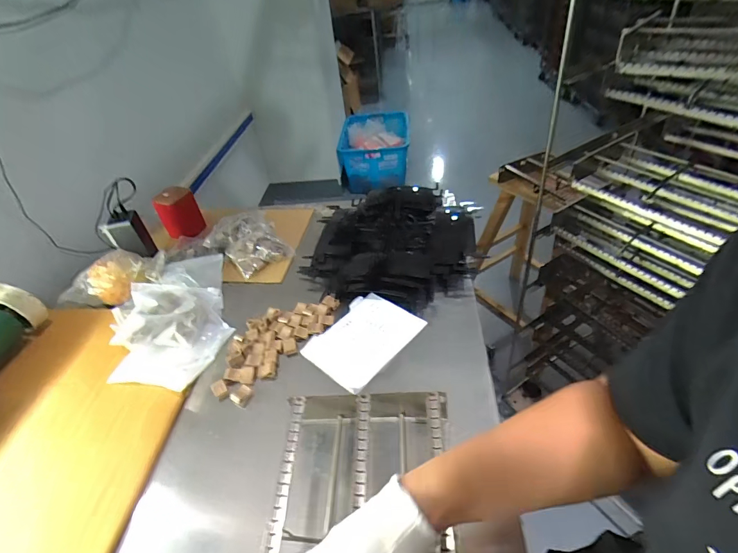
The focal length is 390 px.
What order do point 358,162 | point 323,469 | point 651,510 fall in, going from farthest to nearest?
point 358,162 → point 323,469 → point 651,510

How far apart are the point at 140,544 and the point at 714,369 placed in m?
0.59

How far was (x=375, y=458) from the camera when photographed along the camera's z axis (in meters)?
0.54

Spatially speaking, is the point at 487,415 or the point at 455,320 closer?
the point at 487,415

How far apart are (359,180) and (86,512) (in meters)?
2.54

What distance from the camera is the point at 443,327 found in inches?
25.89

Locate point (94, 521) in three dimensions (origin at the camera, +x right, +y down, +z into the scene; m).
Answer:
(-0.339, 0.301, 0.482)

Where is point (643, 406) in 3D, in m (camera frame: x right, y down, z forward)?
(0.223, 0.106, 0.318)

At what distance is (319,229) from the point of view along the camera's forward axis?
935 mm

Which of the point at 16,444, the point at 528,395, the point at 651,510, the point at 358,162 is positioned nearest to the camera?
the point at 651,510

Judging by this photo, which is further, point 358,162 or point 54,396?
point 358,162

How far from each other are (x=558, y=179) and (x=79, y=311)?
1.30 meters

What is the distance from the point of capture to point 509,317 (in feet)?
4.92

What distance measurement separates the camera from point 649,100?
740mm

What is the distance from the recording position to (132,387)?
620 millimetres

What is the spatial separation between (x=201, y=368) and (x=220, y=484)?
0.19 metres

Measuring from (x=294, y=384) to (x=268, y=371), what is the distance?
0.167 feet

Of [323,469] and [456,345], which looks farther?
[456,345]

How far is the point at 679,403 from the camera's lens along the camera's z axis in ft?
0.92

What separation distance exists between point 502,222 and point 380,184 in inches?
54.10

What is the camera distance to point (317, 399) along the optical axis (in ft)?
1.71

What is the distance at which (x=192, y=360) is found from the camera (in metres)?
0.65

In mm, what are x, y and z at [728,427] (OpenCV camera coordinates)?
(184, 77, 200)
